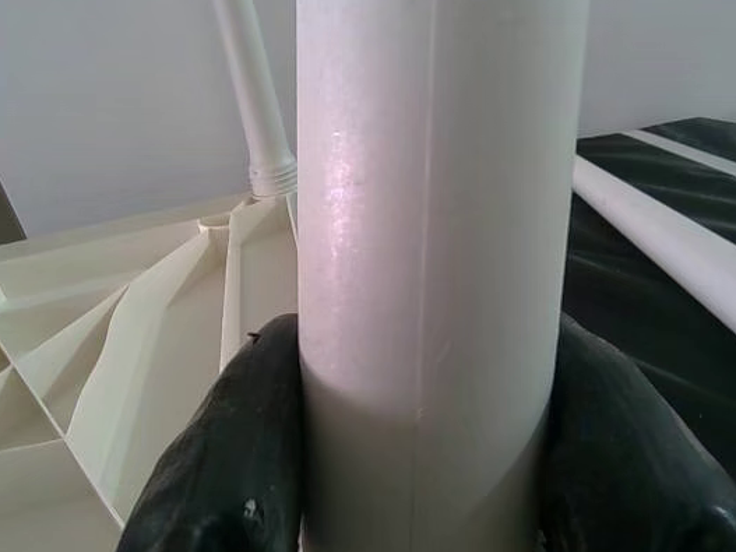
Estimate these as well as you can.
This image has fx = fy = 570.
### is the spot at (284, 324) nearer to camera compared to the spot at (467, 231)
Reply YES or NO.
NO

### Depth-wise, the spot at (693, 169) or the spot at (454, 404): which comes first?
The spot at (454, 404)

### Is the spot at (570, 509) out past 0.1 m from the camera? Reply YES or NO.
NO

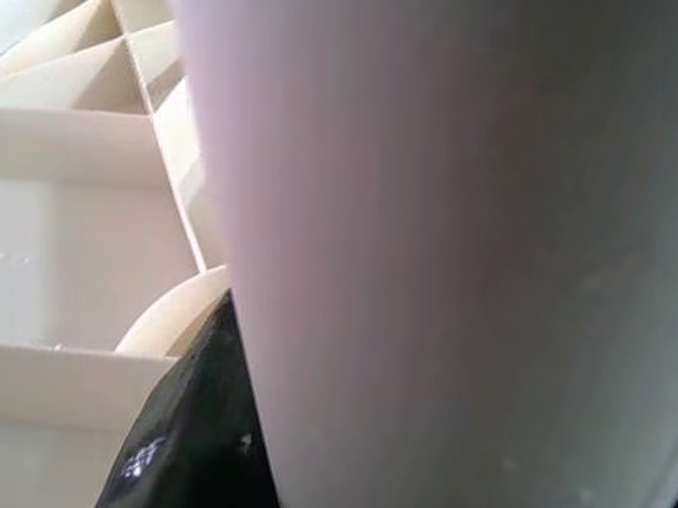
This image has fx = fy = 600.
### Is the spot at (672, 59) out past 0.029 m from the camera? Reply YES or NO.
YES

